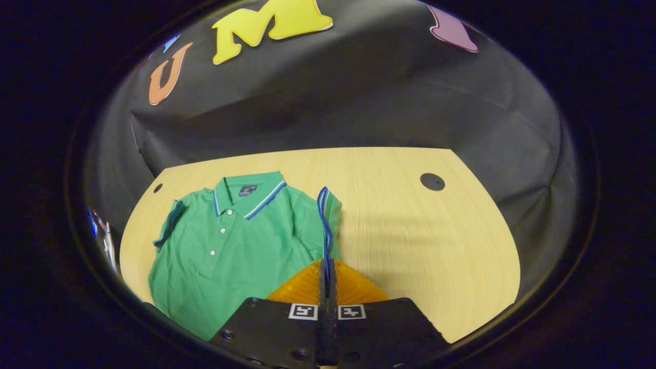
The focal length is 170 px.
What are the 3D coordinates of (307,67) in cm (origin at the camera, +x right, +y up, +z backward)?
(-4.7, 29.6, -25.8)

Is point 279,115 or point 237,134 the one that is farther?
point 237,134

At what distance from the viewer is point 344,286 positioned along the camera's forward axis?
0.093 m

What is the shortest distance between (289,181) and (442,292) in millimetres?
334

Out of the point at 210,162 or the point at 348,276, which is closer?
the point at 348,276

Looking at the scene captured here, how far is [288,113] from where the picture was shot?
362mm

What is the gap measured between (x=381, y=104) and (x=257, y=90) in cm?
30.3

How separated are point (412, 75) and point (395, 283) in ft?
1.413

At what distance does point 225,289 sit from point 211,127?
514 millimetres

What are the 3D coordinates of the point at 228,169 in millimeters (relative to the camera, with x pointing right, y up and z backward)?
(-262, 57, -369)

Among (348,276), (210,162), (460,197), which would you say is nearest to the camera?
(348,276)

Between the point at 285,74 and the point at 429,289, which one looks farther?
the point at 285,74

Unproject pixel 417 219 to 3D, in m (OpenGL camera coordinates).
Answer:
(0.136, -0.053, -0.222)

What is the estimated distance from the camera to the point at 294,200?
26.9 centimetres

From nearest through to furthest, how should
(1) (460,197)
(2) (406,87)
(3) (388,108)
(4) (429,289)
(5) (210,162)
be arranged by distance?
(4) (429,289) → (1) (460,197) → (2) (406,87) → (3) (388,108) → (5) (210,162)

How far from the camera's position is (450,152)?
354 mm

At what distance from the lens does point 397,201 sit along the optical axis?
0.253 m

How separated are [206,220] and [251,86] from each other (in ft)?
1.183

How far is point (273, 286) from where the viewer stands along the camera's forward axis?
0.162m

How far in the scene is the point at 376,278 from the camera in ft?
0.548

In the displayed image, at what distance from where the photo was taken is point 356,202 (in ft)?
0.851

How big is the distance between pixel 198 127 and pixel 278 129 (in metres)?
0.317

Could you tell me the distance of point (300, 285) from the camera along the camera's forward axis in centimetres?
9.3
